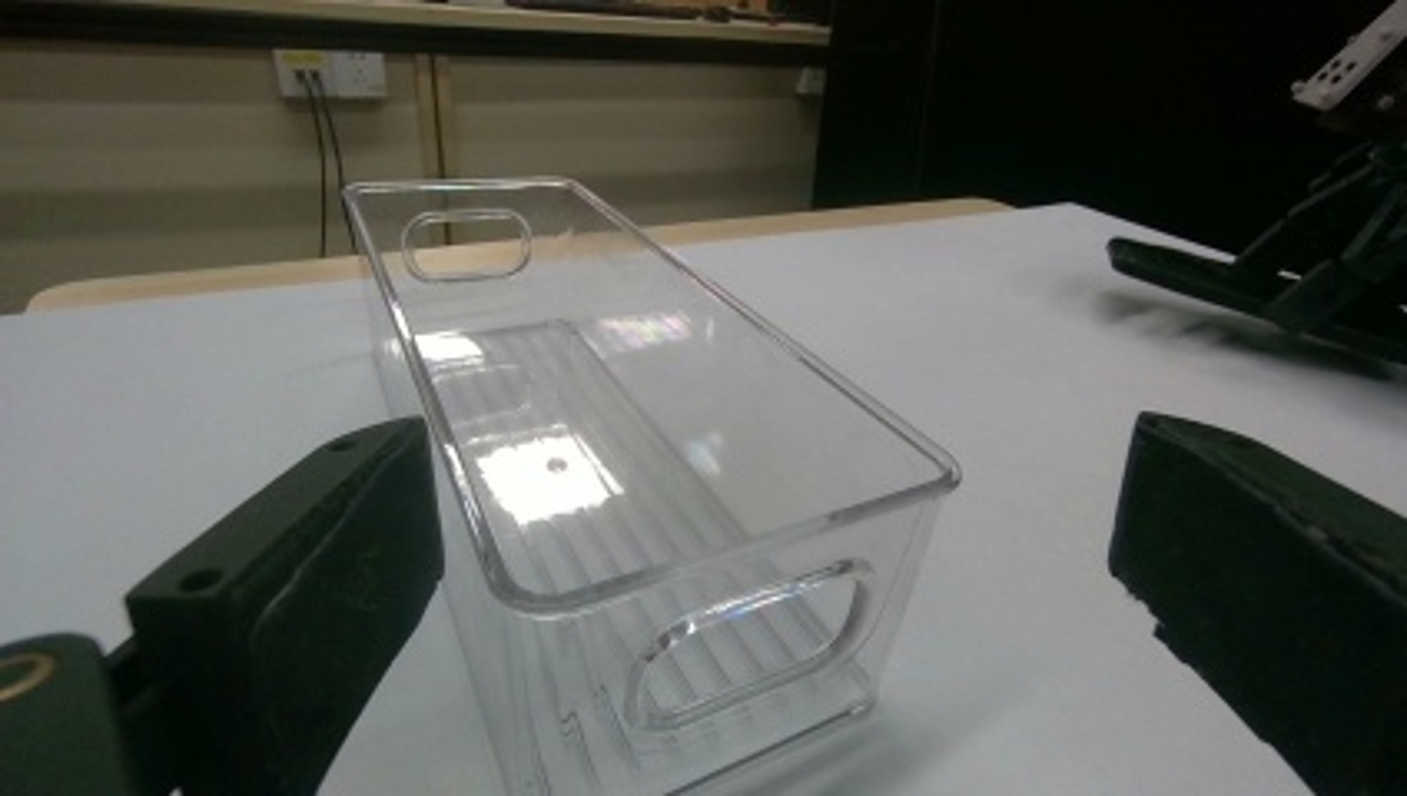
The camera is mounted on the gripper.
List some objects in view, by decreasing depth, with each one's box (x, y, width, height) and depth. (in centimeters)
- white power outlet: [796, 66, 30, 30]; 186.4 cm
- white power outlet: [272, 50, 116, 50]; 128.4 cm
- black metal stand: [1108, 143, 299, 222]; 37.2 cm
- clear plastic bin: [345, 179, 614, 617]; 23.5 cm

